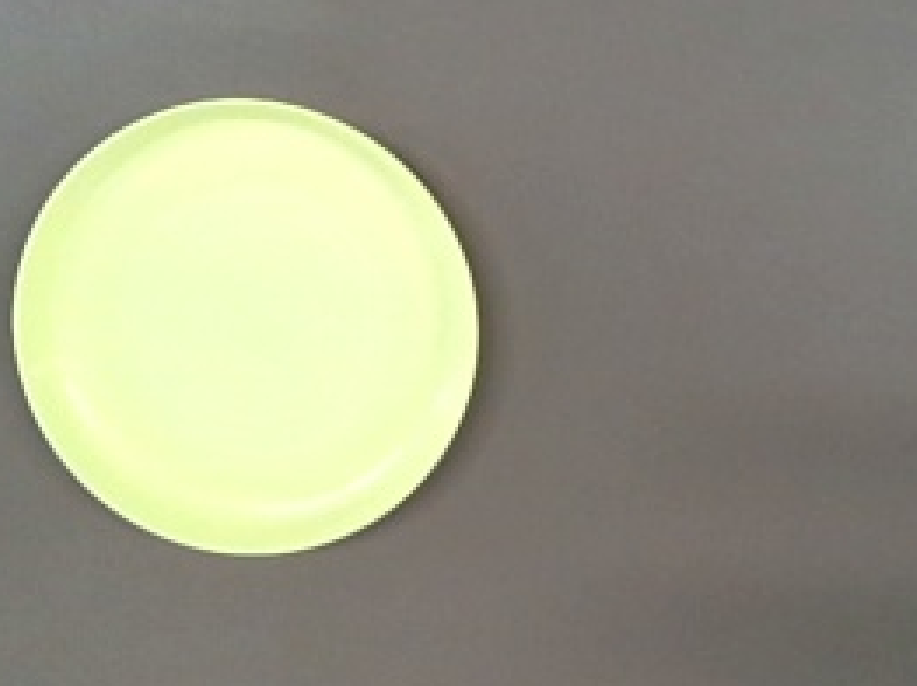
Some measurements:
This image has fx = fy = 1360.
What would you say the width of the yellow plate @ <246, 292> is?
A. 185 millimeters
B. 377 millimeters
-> A.
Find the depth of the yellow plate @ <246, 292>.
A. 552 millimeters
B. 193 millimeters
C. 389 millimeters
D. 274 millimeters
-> A.
